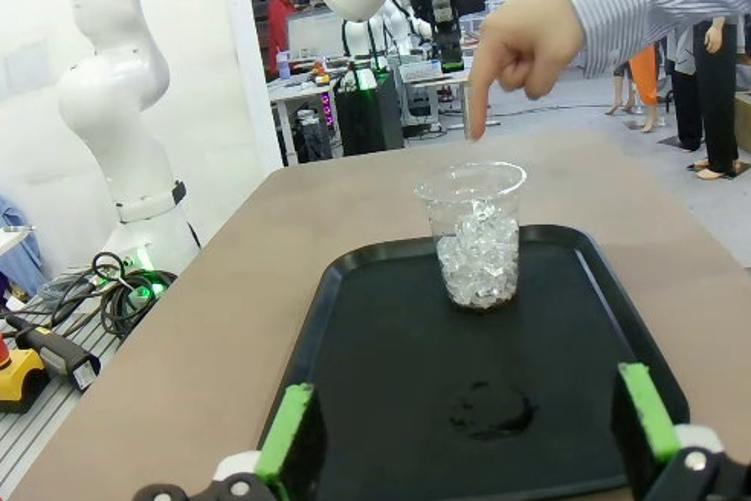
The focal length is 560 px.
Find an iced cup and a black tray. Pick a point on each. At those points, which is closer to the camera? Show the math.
Iced cup: pixel (470, 199), depth ≈ 40.6 cm
Black tray: pixel (457, 408), depth ≈ 33.4 cm
Depths: 33.4 < 40.6
Closer: black tray
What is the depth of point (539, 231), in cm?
53.4
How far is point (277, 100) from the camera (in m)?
2.922
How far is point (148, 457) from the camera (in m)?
0.324
